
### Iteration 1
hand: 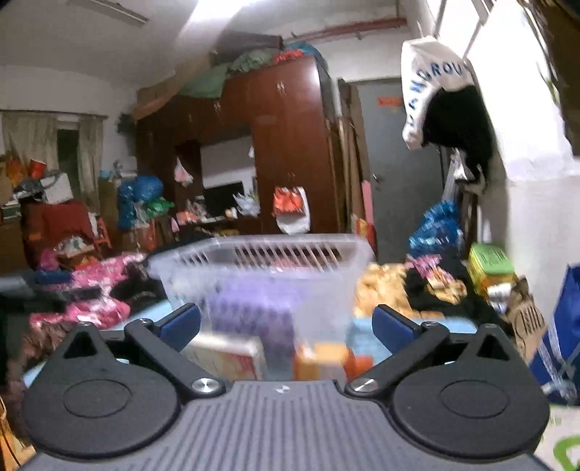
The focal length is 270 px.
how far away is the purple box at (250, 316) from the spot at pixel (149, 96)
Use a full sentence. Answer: Between the spot at pixel (149, 96) and the purple box at (250, 316), the distance is 3.94 metres.

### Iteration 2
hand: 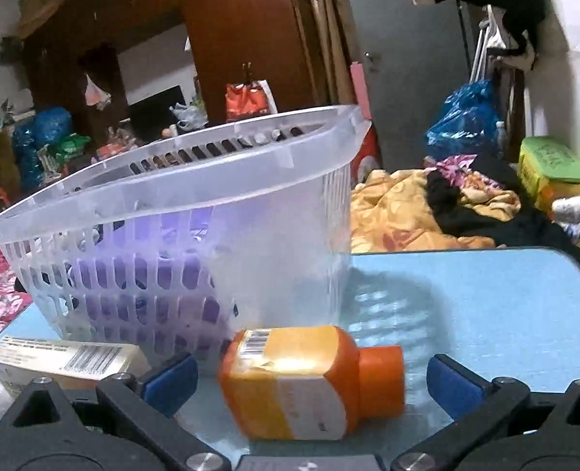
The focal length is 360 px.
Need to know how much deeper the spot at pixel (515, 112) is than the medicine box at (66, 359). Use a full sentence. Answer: Depth-wise, the spot at pixel (515, 112) exceeds the medicine box at (66, 359) by 1.08 metres.
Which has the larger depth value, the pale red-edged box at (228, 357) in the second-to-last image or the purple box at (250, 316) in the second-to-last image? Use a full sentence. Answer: Given the pale red-edged box at (228, 357) in the second-to-last image and the purple box at (250, 316) in the second-to-last image, the farther one from the lens is the purple box.
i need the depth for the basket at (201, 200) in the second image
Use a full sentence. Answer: The distance from the camera to the basket at (201, 200) in the second image is 0.14 metres.
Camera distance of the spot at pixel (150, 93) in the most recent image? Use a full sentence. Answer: The spot at pixel (150, 93) in the most recent image sits 3.01 metres from the camera.
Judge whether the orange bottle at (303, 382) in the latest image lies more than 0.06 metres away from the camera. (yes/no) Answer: yes
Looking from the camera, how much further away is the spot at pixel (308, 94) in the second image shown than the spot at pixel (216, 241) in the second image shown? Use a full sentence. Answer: The spot at pixel (308, 94) in the second image shown sits deeper in the scene than the spot at pixel (216, 241) in the second image shown, by 2.08 metres.
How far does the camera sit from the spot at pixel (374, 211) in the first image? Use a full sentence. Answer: The distance from the camera to the spot at pixel (374, 211) in the first image is 2.62 metres.
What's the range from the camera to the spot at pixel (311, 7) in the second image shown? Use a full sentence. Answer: From the lens, the spot at pixel (311, 7) in the second image shown is about 2.25 metres away.
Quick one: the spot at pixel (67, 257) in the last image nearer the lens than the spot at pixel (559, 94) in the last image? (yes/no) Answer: yes
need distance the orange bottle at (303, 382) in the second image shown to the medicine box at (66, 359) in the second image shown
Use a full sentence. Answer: The vector from the orange bottle at (303, 382) in the second image shown to the medicine box at (66, 359) in the second image shown has a length of 0.11 metres.
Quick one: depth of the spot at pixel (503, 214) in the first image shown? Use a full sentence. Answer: The spot at pixel (503, 214) in the first image shown has a depth from the camera of 0.94 metres.
